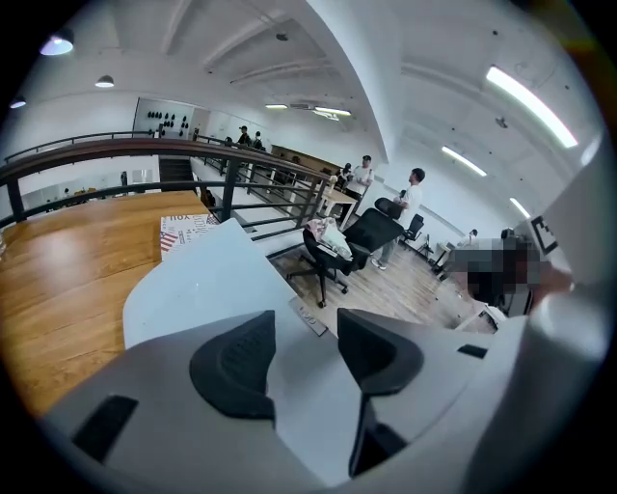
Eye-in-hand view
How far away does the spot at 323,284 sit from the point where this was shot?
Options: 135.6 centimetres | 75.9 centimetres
135.6 centimetres

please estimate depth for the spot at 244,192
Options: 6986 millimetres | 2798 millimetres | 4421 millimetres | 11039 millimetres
2798 millimetres

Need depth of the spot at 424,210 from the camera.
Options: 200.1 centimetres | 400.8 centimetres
400.8 centimetres

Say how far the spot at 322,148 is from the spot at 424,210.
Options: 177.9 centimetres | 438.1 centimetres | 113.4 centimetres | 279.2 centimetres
438.1 centimetres

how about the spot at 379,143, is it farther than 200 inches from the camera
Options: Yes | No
No

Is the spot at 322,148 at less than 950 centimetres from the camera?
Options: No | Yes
Yes

